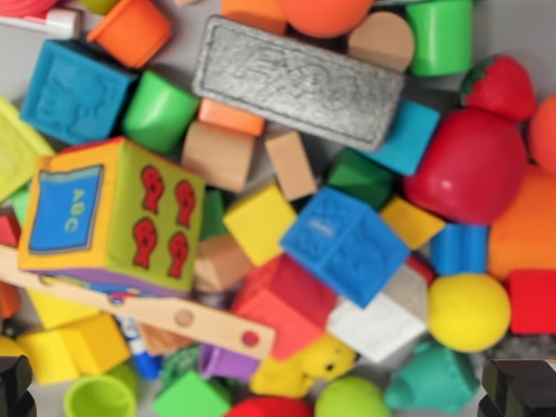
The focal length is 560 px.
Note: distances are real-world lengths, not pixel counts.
Query: What's the distance between pixel (1, 0) and pixel (88, 359)? Tell me briefly.
Result: The distance separating pixel (1, 0) and pixel (88, 359) is roughly 25.8 cm.
Query: Give the depth of pixel (177, 336) relative to the camera. Answer in a sentence.
Result: In this image, the depth of pixel (177, 336) is roughly 44.4 cm.
Query: Compute the depth of pixel (527, 404) in camera coordinates. Tell me briefly.
Result: The distance from the camera to pixel (527, 404) is 9.3 cm.
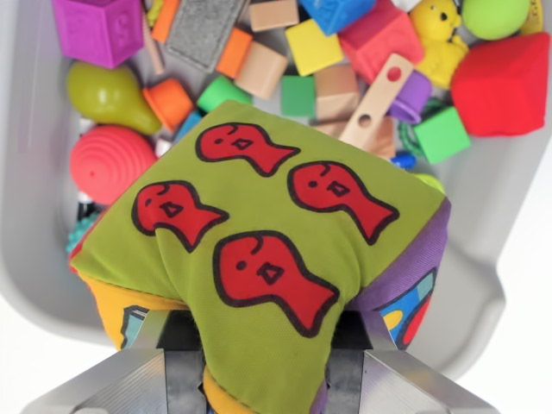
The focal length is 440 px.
Query: What's the distance between pixel (466, 308) and pixel (368, 125)? Tell me briefly.
Result: The distance separating pixel (466, 308) and pixel (368, 125) is roughly 21.9 cm.
Query: Give the depth of pixel (466, 308) relative to the camera. Answer in a sentence.
Result: In this image, the depth of pixel (466, 308) is roughly 46.4 cm.
Query: Compute the depth of pixel (375, 201) in camera coordinates. Tell me briefly.
Result: The distance from the camera to pixel (375, 201) is 11.7 cm.
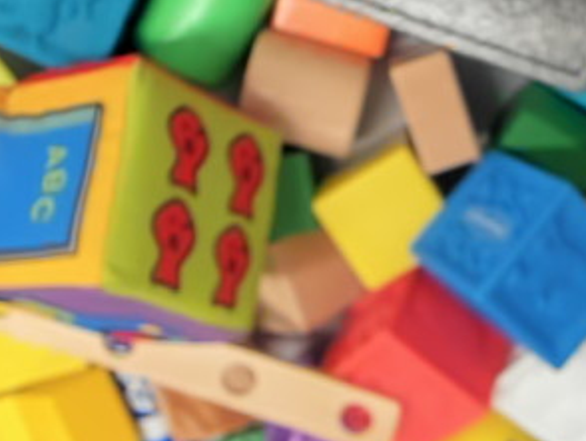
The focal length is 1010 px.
Query: What's the distance between pixel (581, 240) and pixel (299, 420)? Tell me briefly.
Result: The distance separating pixel (581, 240) and pixel (299, 420) is roughly 13.7 cm.
Query: Give the depth of pixel (557, 420) relative to the camera. Answer in a sentence.
Result: In this image, the depth of pixel (557, 420) is roughly 40.4 cm.
Query: Compute the depth of pixel (124, 380) in camera coordinates. Tell me briefly.
Result: The distance from the camera to pixel (124, 380) is 46.5 cm.
